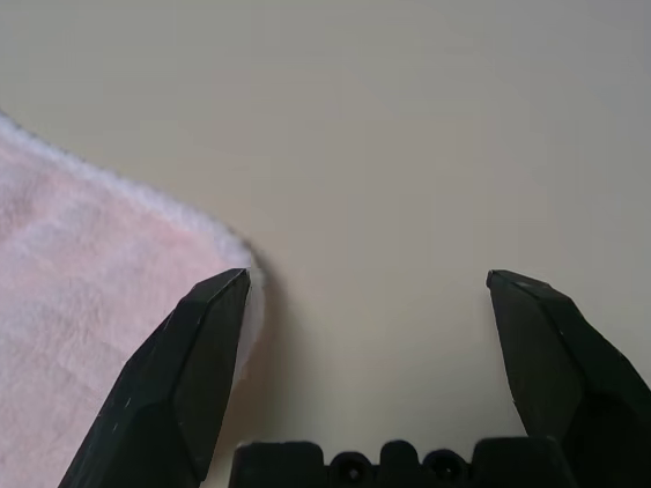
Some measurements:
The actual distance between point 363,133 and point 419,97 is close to 34 millimeters.
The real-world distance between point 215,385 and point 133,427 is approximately 27 millimeters.
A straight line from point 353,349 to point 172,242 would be 72 millimeters long.
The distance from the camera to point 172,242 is 157 millimeters.
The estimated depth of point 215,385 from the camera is 95 millimeters.
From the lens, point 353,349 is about 139 millimeters away.
